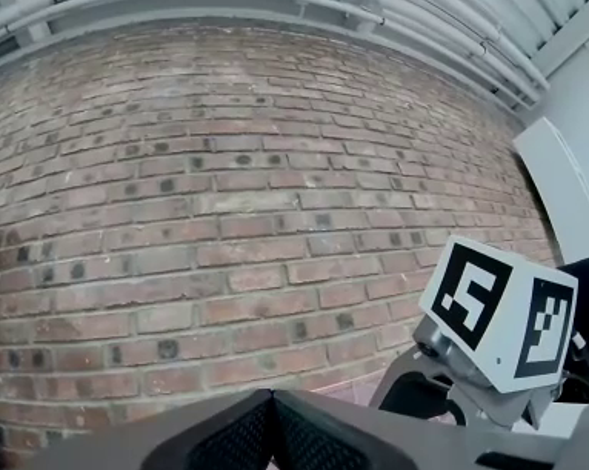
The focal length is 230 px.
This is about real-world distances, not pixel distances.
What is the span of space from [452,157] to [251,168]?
83.9cm

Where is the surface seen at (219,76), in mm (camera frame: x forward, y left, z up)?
(697, 238, 538)

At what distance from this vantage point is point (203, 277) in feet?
1.423

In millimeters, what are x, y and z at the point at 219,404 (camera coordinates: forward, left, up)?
(74, 30, -67)

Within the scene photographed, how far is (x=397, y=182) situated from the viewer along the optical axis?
69.7cm

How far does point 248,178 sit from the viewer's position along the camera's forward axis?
0.554 metres

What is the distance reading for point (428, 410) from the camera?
0.151 metres

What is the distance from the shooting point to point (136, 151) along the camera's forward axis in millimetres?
510

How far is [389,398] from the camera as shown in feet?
0.564

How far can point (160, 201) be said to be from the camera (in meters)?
0.473

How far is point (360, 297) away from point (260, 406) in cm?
46.5

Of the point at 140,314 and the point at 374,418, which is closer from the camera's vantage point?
the point at 374,418

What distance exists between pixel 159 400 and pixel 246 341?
205 millimetres

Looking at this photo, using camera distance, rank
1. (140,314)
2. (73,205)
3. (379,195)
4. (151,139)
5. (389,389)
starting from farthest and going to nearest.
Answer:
(379,195)
(151,139)
(73,205)
(140,314)
(389,389)

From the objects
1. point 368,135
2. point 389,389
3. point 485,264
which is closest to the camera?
point 485,264

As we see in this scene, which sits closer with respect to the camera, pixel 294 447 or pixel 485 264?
pixel 294 447

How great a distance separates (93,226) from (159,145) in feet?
0.847

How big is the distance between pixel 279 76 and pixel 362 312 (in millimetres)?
815

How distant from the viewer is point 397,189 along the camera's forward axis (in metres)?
0.683

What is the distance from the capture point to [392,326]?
504mm

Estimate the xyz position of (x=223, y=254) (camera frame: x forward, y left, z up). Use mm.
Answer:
(464, 146, -38)

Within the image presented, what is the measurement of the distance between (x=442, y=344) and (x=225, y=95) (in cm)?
78.9

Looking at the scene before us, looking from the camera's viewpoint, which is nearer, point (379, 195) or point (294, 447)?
point (294, 447)
